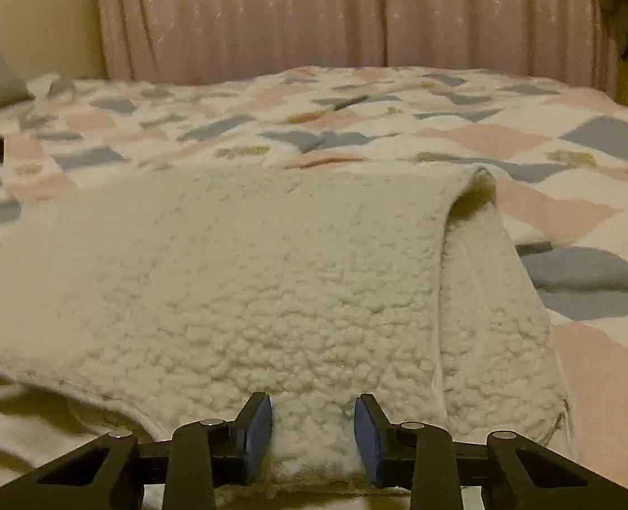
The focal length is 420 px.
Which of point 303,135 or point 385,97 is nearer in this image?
point 303,135

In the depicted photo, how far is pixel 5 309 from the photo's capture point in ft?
0.71

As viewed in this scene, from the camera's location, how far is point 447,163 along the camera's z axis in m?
0.49

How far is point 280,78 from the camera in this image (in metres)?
1.28

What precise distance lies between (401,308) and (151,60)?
2272mm

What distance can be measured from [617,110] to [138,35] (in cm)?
216.1

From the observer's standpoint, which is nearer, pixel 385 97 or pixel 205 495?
pixel 205 495

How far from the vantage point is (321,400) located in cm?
15.0

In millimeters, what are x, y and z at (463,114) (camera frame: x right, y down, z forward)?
(271, -266, 709)

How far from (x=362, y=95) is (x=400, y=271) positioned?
784 mm

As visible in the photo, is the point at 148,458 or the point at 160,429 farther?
the point at 160,429

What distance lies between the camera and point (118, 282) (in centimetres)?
21.9

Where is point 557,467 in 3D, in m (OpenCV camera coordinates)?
(0.051, 0.042, 0.068)

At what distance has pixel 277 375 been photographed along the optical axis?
158 millimetres

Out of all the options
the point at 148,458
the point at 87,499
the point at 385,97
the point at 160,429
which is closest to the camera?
the point at 87,499

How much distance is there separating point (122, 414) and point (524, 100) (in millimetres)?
823

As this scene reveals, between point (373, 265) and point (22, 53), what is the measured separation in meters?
2.04

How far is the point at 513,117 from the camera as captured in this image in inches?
24.95

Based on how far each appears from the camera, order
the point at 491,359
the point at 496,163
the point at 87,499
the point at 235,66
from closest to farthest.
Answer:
the point at 87,499 < the point at 491,359 < the point at 496,163 < the point at 235,66

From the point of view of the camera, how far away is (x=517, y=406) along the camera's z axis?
145mm

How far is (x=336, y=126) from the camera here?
698 millimetres

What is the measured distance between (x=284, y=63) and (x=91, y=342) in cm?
199.0

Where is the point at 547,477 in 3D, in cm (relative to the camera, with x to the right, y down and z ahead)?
(4.9, 4.5, 6.8)
